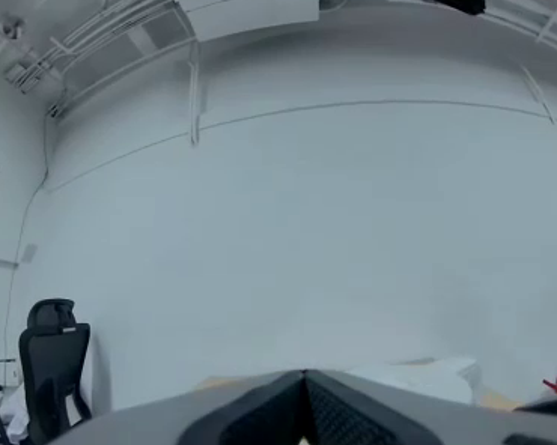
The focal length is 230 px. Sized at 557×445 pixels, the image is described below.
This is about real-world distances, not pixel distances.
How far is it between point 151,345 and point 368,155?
1.39m

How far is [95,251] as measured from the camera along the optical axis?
46.09 inches

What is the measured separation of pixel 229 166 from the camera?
1.15 metres

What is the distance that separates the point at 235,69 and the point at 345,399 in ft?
5.79

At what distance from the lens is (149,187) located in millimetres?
1216

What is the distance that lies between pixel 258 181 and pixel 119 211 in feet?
2.77

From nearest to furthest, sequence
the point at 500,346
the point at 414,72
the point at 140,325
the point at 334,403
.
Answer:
the point at 334,403 < the point at 500,346 < the point at 140,325 < the point at 414,72

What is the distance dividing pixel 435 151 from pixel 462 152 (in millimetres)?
162

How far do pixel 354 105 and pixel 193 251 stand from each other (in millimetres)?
1107

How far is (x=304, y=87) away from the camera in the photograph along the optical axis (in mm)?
1243

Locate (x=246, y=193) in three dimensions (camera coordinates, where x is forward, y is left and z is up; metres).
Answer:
(1.081, 0.152, 0.139)

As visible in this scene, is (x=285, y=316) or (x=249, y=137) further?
(x=249, y=137)

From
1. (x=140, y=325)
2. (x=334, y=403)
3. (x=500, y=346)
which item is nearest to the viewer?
(x=334, y=403)

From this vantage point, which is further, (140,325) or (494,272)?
(140,325)

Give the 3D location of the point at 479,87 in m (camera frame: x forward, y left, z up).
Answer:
(1.078, -1.247, 0.941)

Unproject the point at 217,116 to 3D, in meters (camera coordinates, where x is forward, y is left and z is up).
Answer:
(1.282, 0.353, 0.617)

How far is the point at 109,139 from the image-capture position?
1.45m

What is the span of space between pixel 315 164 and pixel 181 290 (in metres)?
0.86

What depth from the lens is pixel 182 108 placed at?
4.478 feet

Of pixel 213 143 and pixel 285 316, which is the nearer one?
pixel 285 316

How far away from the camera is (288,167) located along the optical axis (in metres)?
1.08

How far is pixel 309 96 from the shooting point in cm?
121.3

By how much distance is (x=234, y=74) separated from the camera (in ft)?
4.60
